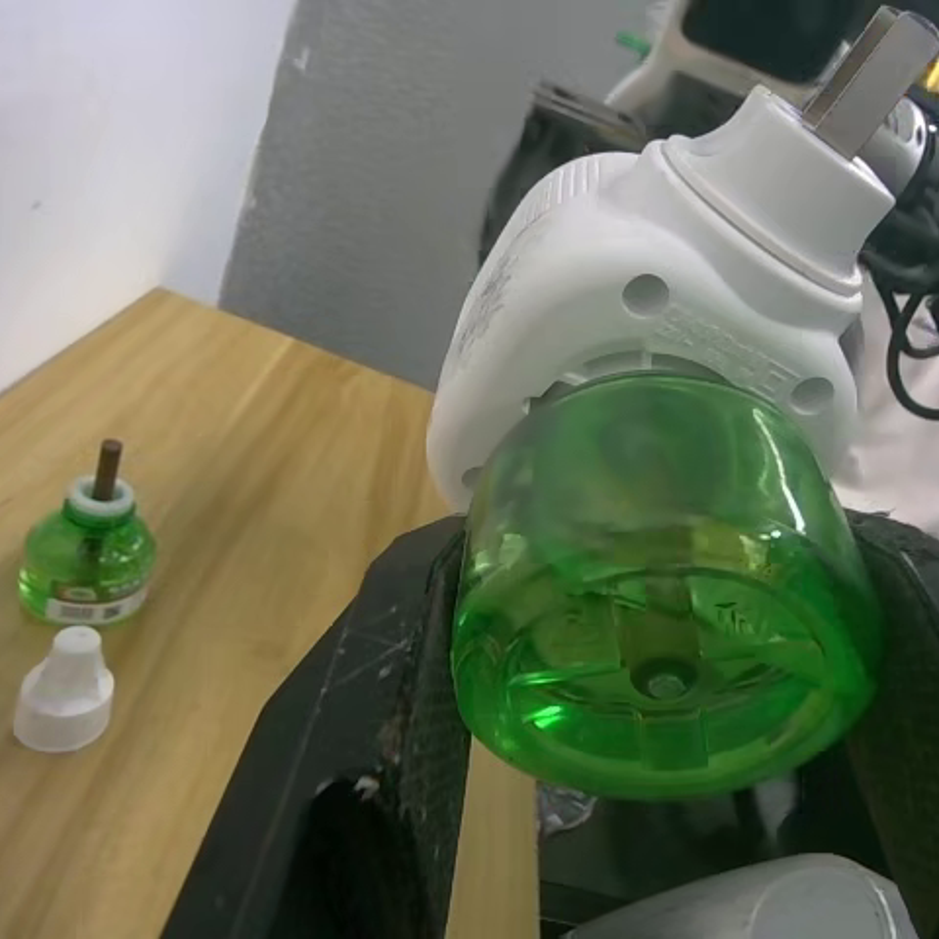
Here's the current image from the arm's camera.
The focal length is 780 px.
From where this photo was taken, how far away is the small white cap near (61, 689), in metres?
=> about 0.244 metres
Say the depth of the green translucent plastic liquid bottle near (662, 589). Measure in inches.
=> about 2.7 inches
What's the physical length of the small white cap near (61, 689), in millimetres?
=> about 41 millimetres
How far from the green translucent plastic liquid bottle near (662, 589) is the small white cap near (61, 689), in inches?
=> about 9.9 inches
